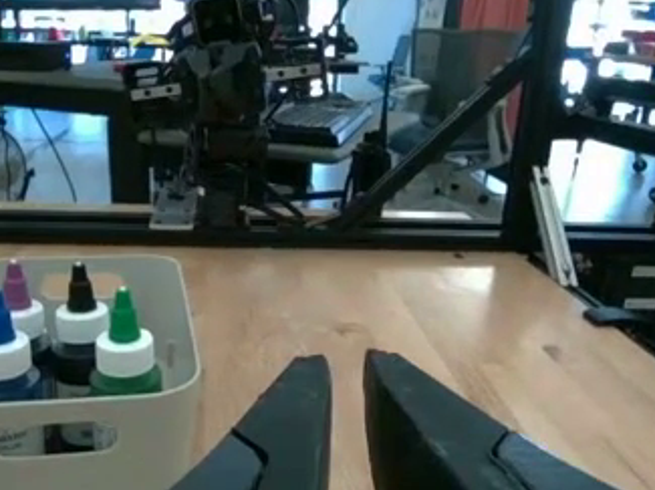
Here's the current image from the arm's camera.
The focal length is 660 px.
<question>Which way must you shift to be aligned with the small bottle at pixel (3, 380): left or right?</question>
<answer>Left.</answer>
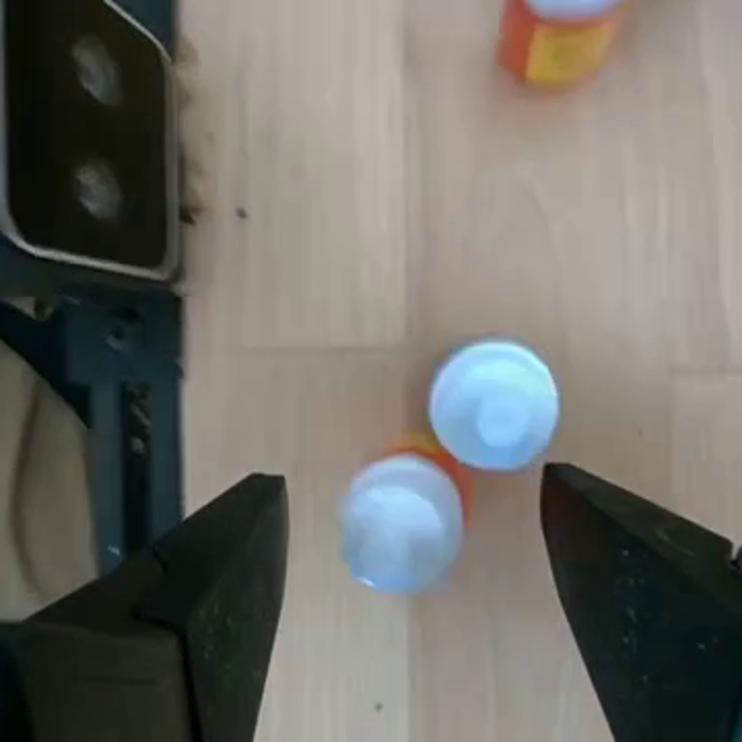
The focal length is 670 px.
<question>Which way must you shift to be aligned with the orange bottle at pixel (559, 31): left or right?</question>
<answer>Right.</answer>
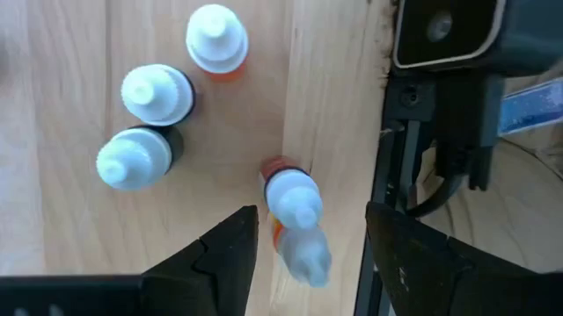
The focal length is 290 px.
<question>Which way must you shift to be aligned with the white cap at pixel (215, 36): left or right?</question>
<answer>Left.</answer>
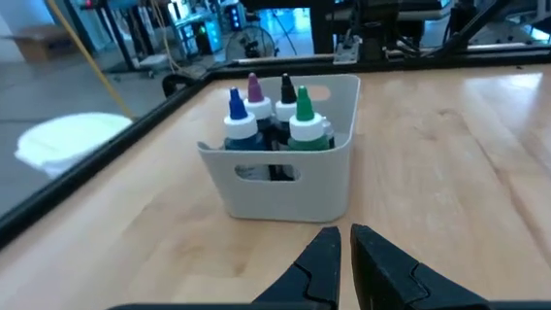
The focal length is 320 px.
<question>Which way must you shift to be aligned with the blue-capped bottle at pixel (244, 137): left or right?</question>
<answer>Left.</answer>
